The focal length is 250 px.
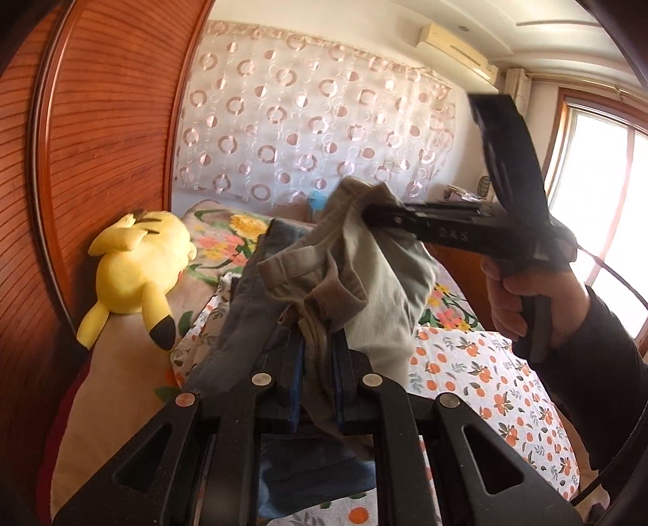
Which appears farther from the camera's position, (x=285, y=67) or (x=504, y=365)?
(x=285, y=67)

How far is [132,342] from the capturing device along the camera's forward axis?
1.385 feet

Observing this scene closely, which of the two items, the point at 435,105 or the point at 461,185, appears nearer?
the point at 435,105

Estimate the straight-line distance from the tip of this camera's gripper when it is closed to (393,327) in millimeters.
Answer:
45

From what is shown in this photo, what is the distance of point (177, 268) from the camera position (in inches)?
23.54

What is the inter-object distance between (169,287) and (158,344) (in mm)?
198

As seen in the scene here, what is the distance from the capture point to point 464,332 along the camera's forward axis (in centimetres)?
45.0

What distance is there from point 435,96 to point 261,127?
145.8cm

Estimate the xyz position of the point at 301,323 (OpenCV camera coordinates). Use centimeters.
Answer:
(-0.7, 2.3, 11.0)

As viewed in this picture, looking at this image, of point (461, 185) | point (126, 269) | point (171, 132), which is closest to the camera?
point (126, 269)

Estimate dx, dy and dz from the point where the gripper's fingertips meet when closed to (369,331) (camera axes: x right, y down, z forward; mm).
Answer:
(28, -3, 2)

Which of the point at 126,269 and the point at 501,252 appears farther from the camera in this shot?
the point at 126,269

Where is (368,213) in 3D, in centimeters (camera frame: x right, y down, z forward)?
(3.7, -4.3, 17.8)

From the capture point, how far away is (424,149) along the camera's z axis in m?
1.79

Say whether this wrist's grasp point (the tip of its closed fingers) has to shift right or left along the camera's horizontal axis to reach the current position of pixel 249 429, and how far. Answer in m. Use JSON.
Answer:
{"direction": "left", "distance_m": 0.018}

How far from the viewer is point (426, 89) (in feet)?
4.93

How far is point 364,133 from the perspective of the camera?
5.596 ft

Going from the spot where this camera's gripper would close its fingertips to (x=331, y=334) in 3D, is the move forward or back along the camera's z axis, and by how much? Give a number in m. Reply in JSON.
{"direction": "back", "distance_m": 0.022}

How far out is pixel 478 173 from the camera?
195.1cm

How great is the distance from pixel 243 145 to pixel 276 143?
249mm

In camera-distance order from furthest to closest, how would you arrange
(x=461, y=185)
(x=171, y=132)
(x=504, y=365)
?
(x=461, y=185)
(x=171, y=132)
(x=504, y=365)

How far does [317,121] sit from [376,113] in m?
0.47

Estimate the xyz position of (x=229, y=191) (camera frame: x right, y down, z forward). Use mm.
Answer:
(-694, -628, 1799)

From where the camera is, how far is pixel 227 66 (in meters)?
1.26

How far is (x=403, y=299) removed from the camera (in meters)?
0.15

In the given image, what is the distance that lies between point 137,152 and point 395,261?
84.1 cm

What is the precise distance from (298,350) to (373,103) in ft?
6.64
